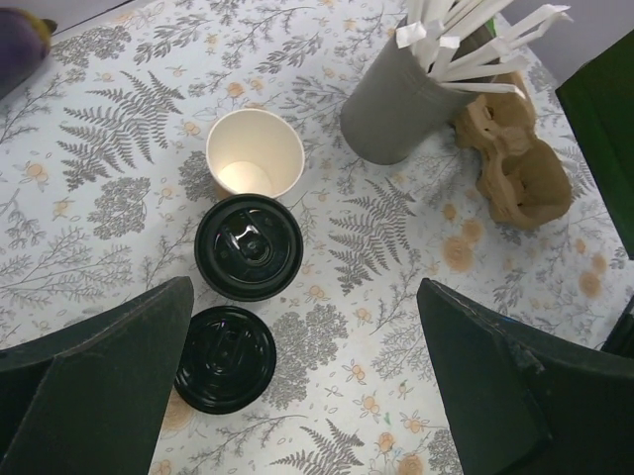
The sideways correction needed to align the end effector with the grey straw holder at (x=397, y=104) is 87mm right.
The TCP must translate sideways to align with the round black lid at (x=230, y=356), by 70mm left.
Seen from the wrist camera, the cup at (x=254, y=148) is offset from the fingertips by 57mm left.
The grey straw holder lies ahead of the gripper tips, along the gripper axis, by 269mm.
Only counting the approach direction, the cup at (x=254, y=148) is forward of the fingertip plane by 247mm.
Moving straight along its axis, the tool tip reaches the level of the round black lid at (x=230, y=356) after 60mm.
